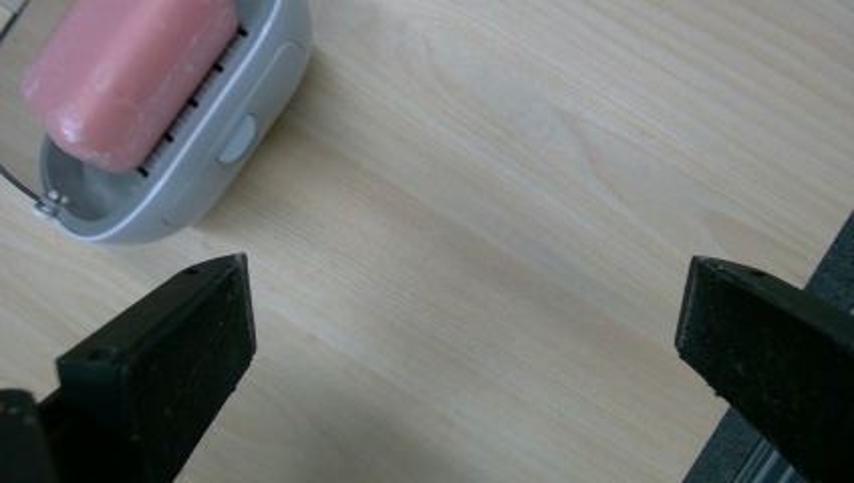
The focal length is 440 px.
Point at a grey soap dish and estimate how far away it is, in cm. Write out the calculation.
Position in the image: (242, 111)
Edge pixels: (58, 222), (311, 44)
Span in the image = sqrt((311 - 58)^2 + (222 - 44)^2) = 309 px
Actual span ≈ 11.6 cm
Depth = focal length * actual span / span in the image = 440 * 11.6 / 309 = 16.5 cm
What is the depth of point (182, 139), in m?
0.157
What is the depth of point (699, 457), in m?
0.209
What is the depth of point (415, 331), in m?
0.207
